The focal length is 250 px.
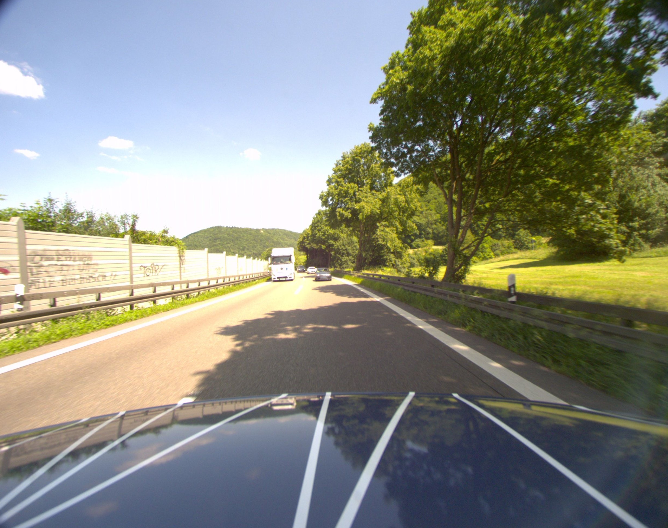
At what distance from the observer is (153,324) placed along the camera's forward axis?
26.5 feet

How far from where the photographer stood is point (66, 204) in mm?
10967

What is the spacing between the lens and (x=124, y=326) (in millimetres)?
7815

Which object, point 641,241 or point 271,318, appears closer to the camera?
point 271,318

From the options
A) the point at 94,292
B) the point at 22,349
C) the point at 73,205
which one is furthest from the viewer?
the point at 73,205

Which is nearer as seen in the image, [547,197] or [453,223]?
[547,197]

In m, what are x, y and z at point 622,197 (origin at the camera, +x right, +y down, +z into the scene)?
(29.36, -6.79, 25.93)

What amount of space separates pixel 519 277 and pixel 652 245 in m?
12.4

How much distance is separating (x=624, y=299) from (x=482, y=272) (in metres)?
24.5

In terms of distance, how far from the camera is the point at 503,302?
5421 mm

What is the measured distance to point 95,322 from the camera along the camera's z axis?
7.17 meters

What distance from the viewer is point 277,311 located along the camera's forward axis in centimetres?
958

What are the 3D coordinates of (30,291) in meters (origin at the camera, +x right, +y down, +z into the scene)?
(-9.07, 0.84, 7.16)

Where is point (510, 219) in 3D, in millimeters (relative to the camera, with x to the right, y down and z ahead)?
(7364, -1853, 10521)

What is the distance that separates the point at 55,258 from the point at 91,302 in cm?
202

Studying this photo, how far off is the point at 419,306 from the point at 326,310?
3325mm

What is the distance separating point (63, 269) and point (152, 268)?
171 inches

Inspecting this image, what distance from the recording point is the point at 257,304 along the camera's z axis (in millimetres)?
11617

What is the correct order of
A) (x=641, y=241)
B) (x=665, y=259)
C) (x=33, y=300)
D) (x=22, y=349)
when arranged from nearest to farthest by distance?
(x=22, y=349), (x=33, y=300), (x=665, y=259), (x=641, y=241)

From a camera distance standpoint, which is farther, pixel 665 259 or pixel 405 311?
pixel 665 259

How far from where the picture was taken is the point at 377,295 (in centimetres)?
1274

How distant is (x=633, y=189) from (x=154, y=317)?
130ft

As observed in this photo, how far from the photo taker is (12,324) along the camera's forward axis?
17.9 ft
